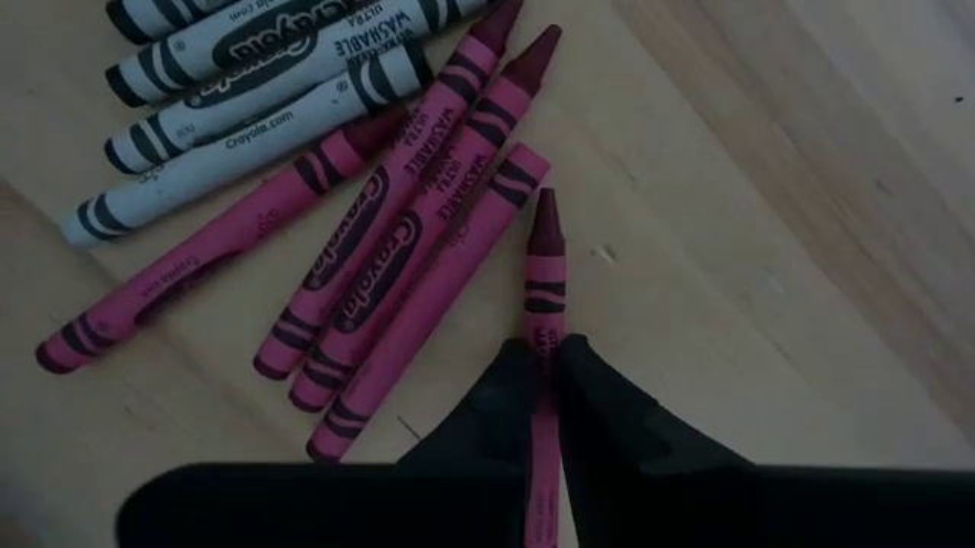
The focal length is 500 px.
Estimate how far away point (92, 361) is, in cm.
9.9
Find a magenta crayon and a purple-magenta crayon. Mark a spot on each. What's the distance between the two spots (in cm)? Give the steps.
Magenta crayon: at (285, 197), depth ≈ 8.8 cm
Purple-magenta crayon: at (473, 63), depth ≈ 8.3 cm
Gap in the image plane ≈ 4.0 cm
Depth gap = 8.8 - 8.3 = 0.5 cm
Straight-line distance = √(gap in the image plane² + depth gap²) = √(4.0² + 0.5²) = 4.0 cm
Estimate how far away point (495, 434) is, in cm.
6.5
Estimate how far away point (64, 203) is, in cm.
9.2
